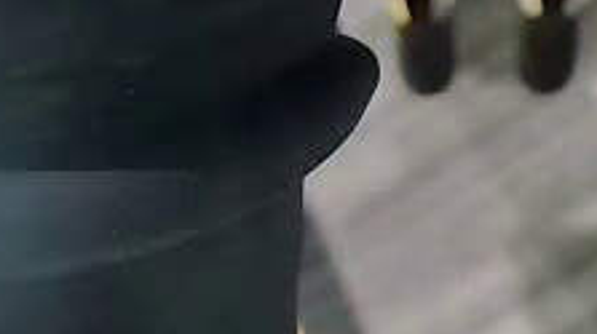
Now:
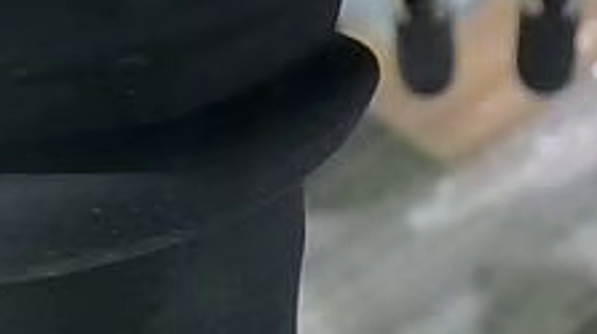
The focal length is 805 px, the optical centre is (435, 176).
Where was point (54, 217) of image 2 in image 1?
on the gripper
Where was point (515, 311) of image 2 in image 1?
out of view
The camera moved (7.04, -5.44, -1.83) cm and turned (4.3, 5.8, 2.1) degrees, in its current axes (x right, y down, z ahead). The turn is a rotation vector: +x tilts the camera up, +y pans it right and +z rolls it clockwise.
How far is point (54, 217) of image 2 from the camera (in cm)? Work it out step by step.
Match in image 1: it moves with the camera, so can't triangulate
Depth ≈ 5.6 cm
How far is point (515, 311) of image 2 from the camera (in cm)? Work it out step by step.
Match in image 1: out of view, so can't triangulate
Depth ≈ 58.2 cm
